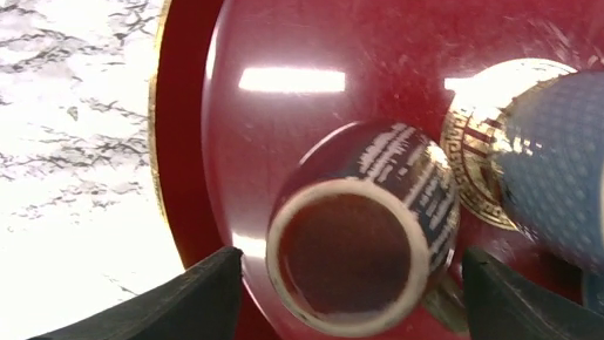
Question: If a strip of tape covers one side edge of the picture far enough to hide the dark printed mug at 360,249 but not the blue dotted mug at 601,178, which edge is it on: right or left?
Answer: left

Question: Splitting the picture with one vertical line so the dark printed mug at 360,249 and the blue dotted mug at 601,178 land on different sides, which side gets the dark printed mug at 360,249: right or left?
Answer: left

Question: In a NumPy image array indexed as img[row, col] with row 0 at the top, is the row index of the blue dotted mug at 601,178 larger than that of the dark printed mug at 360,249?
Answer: no

